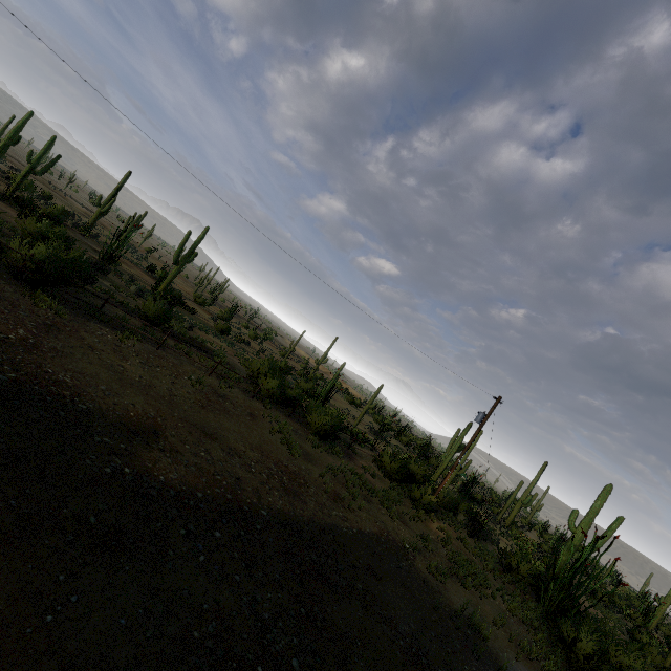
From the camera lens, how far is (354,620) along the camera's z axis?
677cm

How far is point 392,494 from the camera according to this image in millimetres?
17172

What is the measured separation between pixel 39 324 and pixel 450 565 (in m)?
17.4

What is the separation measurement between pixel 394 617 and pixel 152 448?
22.3ft

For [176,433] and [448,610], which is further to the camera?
[448,610]

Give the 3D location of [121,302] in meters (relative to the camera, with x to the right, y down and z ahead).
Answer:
(-11.74, -1.81, 18.38)

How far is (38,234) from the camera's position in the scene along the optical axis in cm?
1752

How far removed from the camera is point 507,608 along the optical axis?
46.3ft

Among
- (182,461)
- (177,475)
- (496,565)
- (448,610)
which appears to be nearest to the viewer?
(177,475)

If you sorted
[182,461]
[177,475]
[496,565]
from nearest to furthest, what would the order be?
1. [177,475]
2. [182,461]
3. [496,565]

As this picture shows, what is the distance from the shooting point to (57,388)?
6941 mm

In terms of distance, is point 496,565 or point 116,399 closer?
point 116,399

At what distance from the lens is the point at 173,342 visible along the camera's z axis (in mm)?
17391

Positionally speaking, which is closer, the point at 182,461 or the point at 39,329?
the point at 182,461

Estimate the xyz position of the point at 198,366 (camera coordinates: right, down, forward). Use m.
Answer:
(-6.52, 1.47, 15.98)

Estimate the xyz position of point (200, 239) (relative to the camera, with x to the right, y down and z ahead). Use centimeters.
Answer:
(-1165, -829, 2900)

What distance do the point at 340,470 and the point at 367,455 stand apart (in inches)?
356

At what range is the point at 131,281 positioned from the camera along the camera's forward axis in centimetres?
2961

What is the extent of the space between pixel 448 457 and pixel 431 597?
2267 cm

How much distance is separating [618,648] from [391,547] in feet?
39.7

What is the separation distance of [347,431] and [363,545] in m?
16.7

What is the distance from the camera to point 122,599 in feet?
13.4

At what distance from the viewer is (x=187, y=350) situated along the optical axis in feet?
53.4
